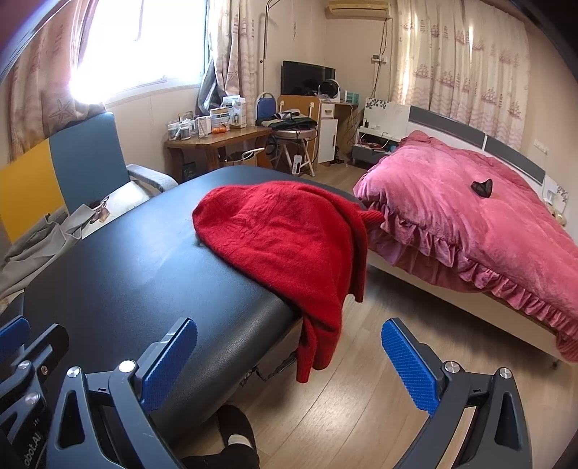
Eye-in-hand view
What's the distance from my viewpoint to point x=211, y=285? Roughly is fine.
33 cm
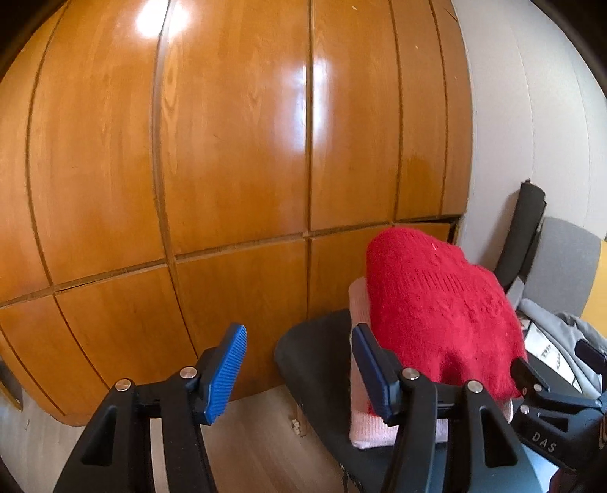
What's the distance from my viewpoint to point x=130, y=313? Roughly is fine.
44 cm
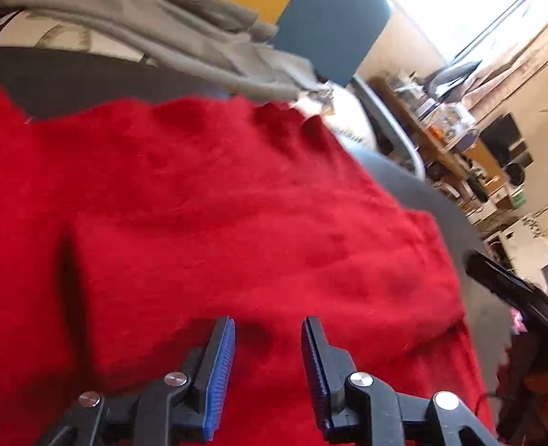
What's the distance from my viewpoint to point x=320, y=247? Roughly is fine.
21 cm
